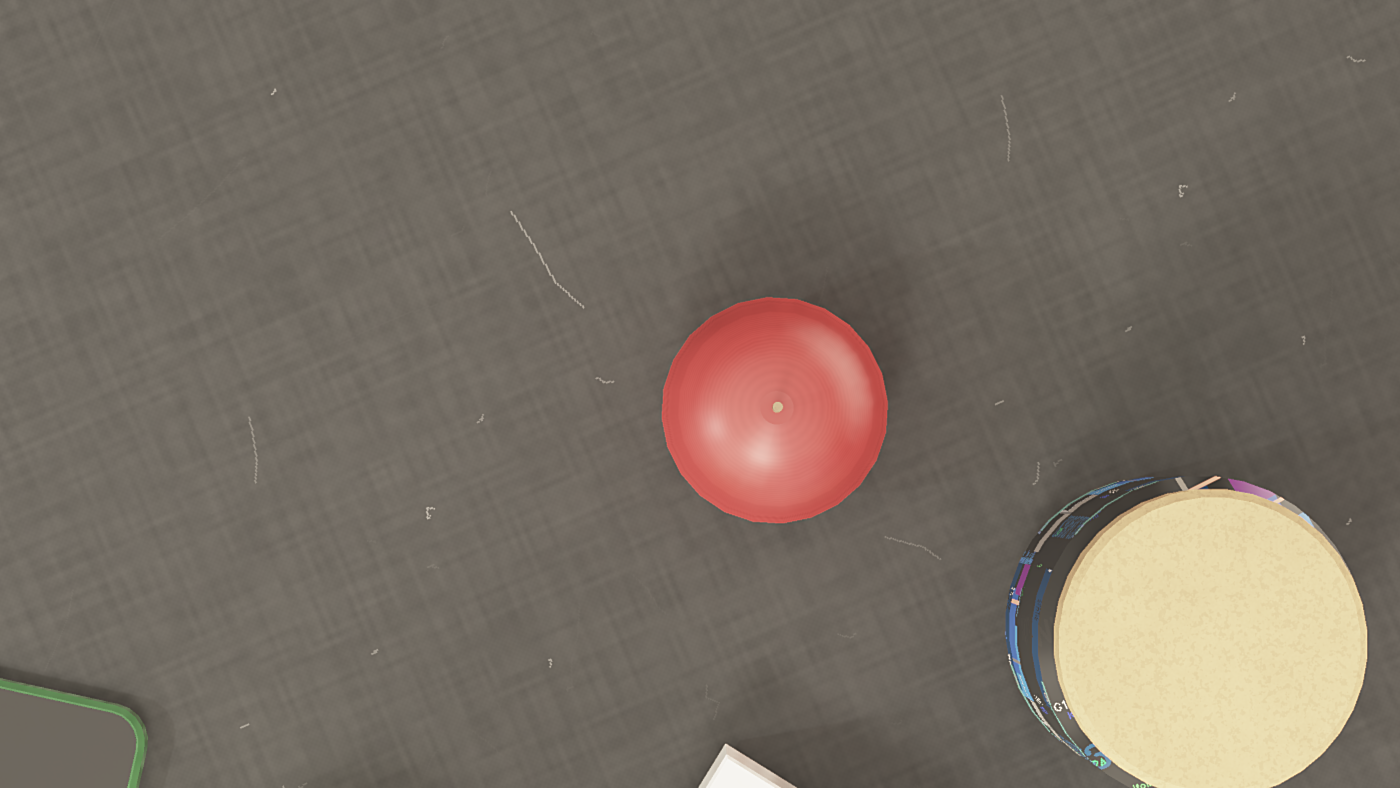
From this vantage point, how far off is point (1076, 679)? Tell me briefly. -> Roughly 77.2 cm.
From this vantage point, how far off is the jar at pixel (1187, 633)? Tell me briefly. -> Roughly 77.2 cm.
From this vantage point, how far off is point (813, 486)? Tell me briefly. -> Roughly 83.5 cm.
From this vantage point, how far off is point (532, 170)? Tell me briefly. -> Roughly 88.5 cm.
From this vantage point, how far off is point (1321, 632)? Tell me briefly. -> Roughly 77.2 cm.
